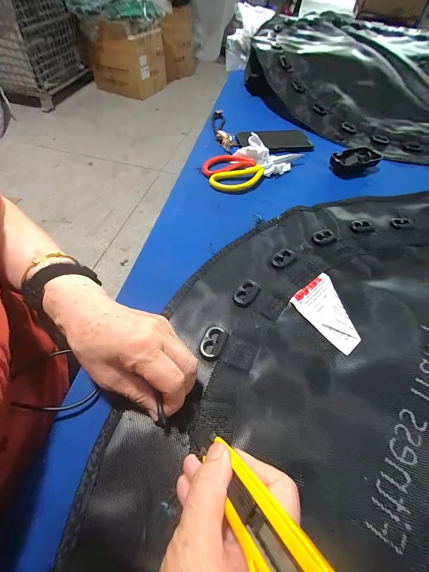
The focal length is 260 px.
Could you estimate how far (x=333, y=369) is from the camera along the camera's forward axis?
291 millimetres

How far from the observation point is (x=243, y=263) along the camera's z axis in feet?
1.206

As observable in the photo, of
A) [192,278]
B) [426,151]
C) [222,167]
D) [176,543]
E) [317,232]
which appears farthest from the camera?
[426,151]

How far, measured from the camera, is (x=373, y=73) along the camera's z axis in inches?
29.96

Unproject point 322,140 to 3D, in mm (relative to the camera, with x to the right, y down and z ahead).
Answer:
(261, -353, 624)

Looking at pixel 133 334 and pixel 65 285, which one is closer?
pixel 133 334

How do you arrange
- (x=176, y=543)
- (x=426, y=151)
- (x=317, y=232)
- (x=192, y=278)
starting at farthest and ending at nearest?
(x=426, y=151), (x=317, y=232), (x=192, y=278), (x=176, y=543)

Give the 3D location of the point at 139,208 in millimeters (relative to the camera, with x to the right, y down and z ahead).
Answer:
(-447, -459, 1533)

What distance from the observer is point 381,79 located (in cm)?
76.5

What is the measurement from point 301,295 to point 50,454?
0.320 m

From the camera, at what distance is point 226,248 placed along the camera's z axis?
1.281 ft

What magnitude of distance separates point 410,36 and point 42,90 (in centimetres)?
251.9

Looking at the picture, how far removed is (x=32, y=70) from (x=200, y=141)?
2425 mm

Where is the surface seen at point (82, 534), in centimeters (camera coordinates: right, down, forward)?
(-10.3, 19.3, 20.0)

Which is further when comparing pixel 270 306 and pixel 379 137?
pixel 379 137

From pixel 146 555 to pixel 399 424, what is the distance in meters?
0.252

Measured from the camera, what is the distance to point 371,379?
28.2cm

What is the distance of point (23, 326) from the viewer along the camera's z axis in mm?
311

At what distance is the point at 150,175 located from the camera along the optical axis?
68.57 inches

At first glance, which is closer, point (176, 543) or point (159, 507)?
point (176, 543)

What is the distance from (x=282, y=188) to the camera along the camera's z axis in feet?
1.627

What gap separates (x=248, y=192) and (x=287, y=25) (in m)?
0.849

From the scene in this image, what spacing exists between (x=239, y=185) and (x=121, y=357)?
0.374m
